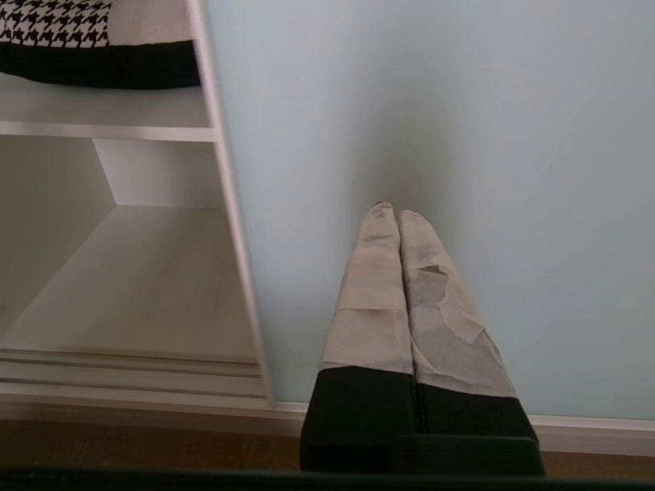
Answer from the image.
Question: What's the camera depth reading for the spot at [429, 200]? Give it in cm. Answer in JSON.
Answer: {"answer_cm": 52.1}

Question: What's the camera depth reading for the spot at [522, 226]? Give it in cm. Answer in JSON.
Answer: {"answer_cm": 53.5}

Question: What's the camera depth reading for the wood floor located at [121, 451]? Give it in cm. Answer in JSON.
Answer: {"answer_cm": 77.6}

